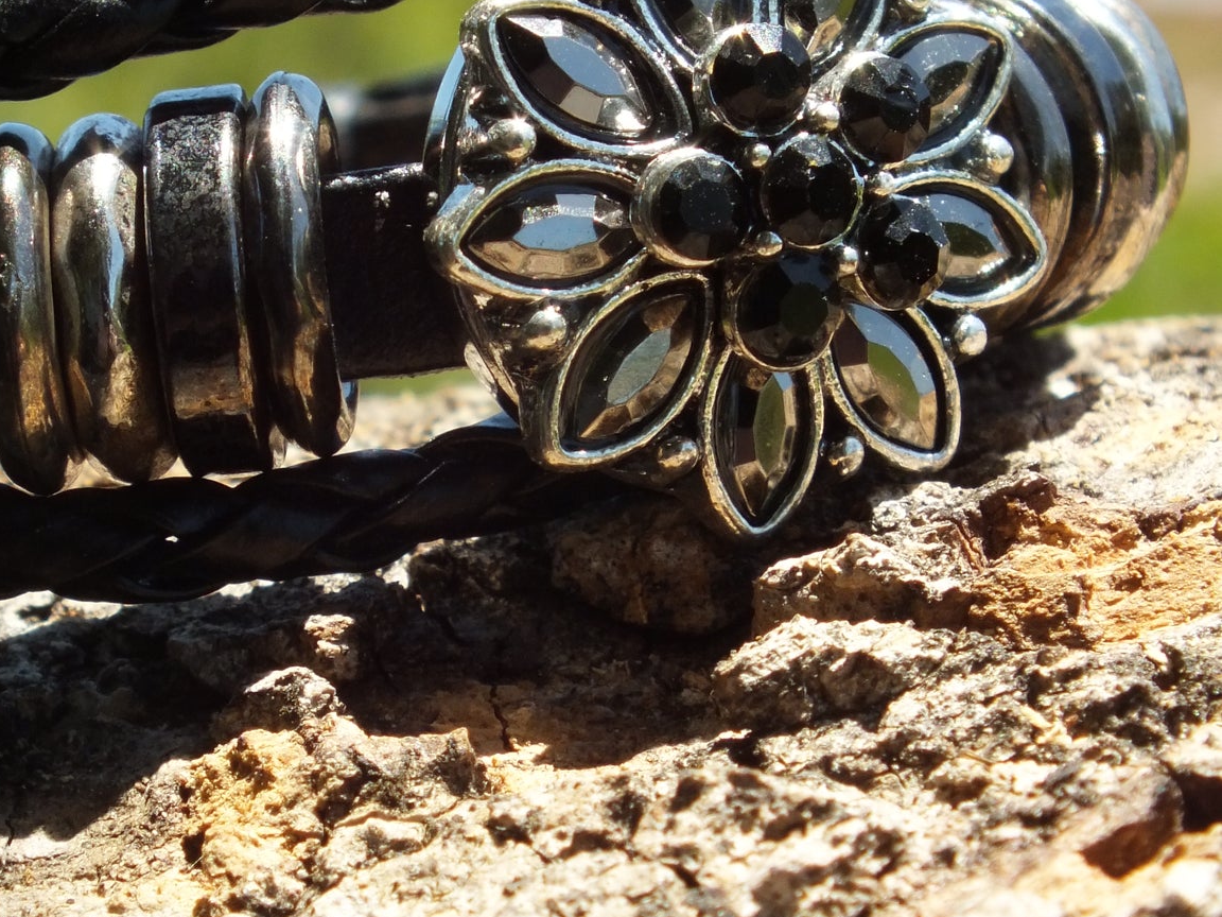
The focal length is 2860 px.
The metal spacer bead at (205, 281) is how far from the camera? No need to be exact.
approximately 10cm
